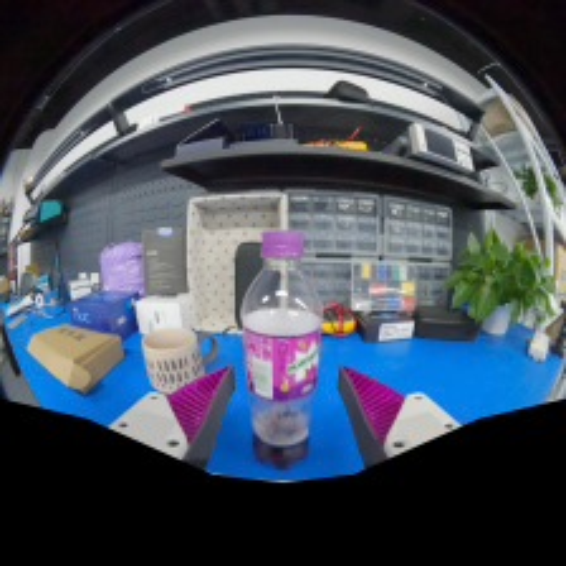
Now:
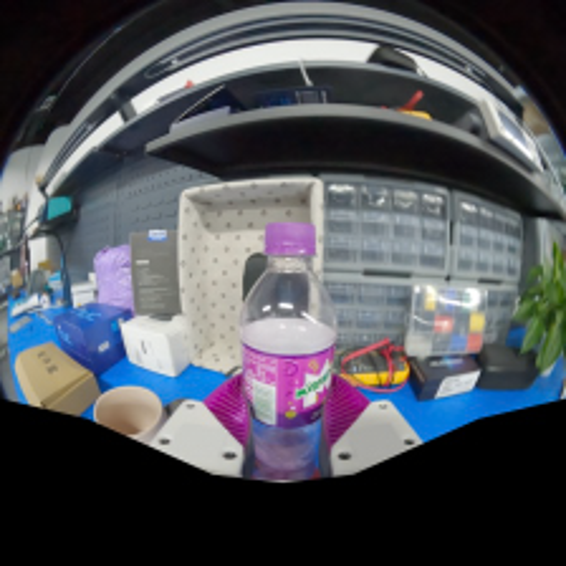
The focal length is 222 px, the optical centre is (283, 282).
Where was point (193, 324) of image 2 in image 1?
[195, 297]
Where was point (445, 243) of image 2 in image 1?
[376, 233]
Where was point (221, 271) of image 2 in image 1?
[214, 258]
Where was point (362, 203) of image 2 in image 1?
[314, 208]
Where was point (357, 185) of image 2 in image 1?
[311, 196]
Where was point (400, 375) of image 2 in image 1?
[348, 324]
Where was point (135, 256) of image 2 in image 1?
[146, 248]
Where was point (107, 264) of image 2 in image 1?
[116, 256]
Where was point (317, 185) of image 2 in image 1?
[283, 198]
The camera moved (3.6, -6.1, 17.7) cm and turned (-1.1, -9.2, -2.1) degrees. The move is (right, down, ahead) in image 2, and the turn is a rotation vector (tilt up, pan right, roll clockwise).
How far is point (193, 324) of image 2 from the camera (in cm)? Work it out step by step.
Match in image 1: (195, 297)
Lens distortion: too large to triangulate
Depth: about 40.2 cm
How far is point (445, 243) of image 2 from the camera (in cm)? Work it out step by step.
Match in image 1: (376, 233)
Lens distortion: too large to triangulate
Depth: about 34.7 cm
